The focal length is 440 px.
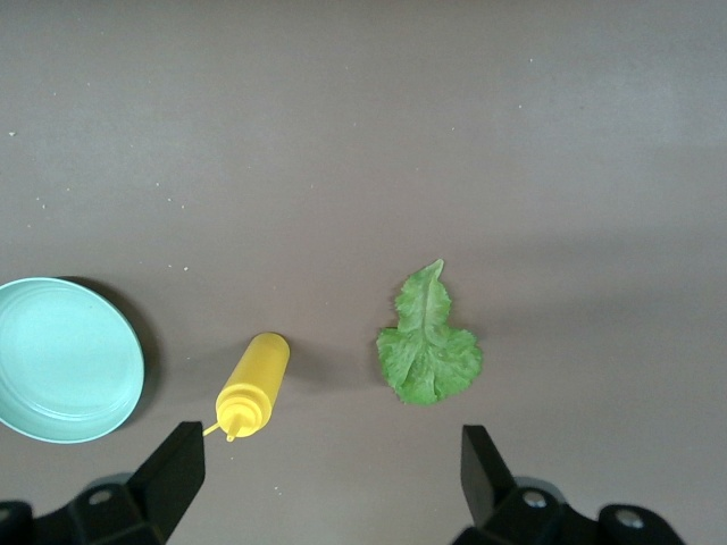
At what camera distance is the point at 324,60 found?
0.44 meters

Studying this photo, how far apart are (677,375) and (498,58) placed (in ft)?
1.37

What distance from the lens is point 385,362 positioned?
1.614ft

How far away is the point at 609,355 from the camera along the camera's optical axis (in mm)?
511

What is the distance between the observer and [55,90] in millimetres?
449

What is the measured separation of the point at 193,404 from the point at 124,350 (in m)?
0.10

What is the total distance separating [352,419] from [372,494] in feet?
0.35

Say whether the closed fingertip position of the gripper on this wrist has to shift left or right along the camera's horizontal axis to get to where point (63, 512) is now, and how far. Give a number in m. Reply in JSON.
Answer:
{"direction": "left", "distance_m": 0.061}

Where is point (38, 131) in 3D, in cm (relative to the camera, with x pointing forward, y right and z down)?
(45.7, -34.5, -15.1)

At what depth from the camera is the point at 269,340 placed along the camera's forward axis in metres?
0.48

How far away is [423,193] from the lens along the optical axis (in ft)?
1.55

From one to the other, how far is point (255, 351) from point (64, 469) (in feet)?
1.06

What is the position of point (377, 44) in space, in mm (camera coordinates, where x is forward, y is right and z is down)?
(440, 12, -231)

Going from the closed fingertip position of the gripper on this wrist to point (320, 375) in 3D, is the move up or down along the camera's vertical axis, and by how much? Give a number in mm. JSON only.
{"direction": "down", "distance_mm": 59}

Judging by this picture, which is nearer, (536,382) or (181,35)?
(181,35)

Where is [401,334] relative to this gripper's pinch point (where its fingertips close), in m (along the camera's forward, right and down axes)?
(0.330, 0.050, 0.008)

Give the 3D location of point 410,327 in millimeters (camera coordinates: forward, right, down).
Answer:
(493, 50, 60)

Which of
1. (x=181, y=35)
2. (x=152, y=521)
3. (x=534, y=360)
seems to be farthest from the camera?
(x=534, y=360)

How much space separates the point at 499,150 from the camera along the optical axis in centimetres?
46.1

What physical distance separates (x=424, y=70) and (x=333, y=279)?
23.8cm

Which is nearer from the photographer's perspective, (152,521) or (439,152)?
(152,521)

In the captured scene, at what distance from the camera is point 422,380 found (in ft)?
1.66

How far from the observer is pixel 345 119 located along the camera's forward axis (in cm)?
45.5

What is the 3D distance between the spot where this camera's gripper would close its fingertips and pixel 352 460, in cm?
41.4

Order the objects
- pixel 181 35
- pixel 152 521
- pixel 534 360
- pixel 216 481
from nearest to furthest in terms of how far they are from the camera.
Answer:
pixel 152 521, pixel 181 35, pixel 534 360, pixel 216 481

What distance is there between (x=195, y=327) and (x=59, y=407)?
196 mm

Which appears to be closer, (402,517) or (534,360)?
(534,360)
